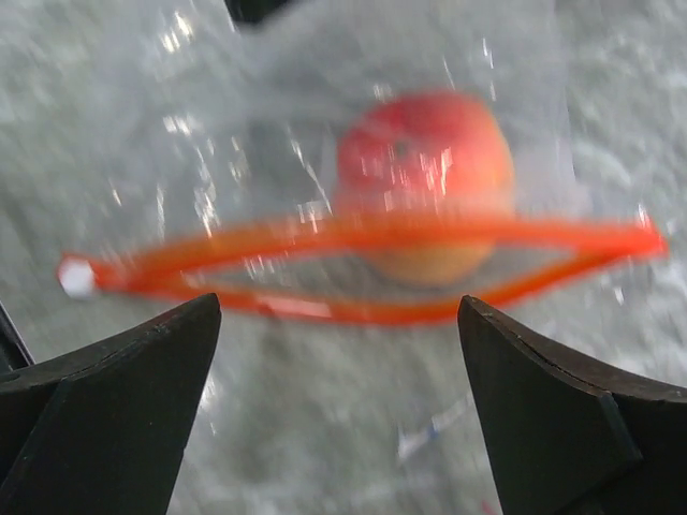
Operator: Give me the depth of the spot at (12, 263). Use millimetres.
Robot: about 198 millimeters
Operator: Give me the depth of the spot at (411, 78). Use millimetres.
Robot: about 246 millimeters
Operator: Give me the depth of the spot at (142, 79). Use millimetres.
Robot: about 229 millimeters
